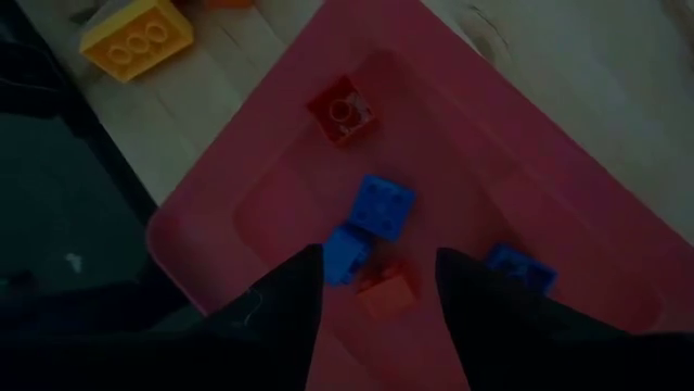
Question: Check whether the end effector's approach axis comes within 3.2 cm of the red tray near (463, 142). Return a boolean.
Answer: False

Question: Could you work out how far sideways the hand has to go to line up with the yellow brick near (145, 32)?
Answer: Left by 14.3 cm.

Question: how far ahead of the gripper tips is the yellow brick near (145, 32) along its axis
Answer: 15.3 cm.

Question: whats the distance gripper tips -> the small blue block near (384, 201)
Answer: 10.0 cm.

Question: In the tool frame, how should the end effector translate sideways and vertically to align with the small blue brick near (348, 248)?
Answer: Left by 1.2 cm; down by 4.4 cm.

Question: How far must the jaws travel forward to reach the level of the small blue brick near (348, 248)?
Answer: 8.5 cm.

